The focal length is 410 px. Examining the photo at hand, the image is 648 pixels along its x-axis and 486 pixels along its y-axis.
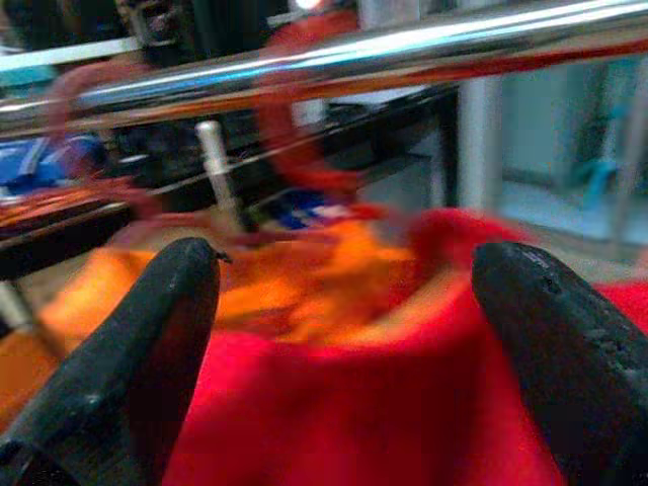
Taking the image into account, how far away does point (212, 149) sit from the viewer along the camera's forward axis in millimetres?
795

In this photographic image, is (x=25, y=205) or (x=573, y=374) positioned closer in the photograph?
(x=573, y=374)

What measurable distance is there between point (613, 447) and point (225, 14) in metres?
0.98

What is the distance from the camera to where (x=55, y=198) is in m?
0.87

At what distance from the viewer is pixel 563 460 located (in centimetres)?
7.1

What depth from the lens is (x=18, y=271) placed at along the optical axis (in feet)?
2.68

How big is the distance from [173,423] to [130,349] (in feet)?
0.06

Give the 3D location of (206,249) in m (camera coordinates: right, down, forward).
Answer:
(-0.028, 0.003, 0.096)

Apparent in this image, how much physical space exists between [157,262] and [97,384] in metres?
0.03

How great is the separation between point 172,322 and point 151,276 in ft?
0.04

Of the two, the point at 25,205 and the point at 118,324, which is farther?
the point at 25,205

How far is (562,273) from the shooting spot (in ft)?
0.26

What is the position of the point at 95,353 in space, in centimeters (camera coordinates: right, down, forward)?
(-3.4, 1.8, 6.1)

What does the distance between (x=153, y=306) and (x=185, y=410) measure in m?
0.02

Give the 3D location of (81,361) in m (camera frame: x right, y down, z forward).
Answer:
(-0.036, 0.019, 0.060)

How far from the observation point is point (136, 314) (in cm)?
6.7

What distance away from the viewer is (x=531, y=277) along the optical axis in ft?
0.27

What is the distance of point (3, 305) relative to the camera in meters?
0.83

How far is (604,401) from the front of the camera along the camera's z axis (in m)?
0.06

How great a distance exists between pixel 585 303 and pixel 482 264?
0.097ft

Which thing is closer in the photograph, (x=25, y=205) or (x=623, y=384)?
(x=623, y=384)
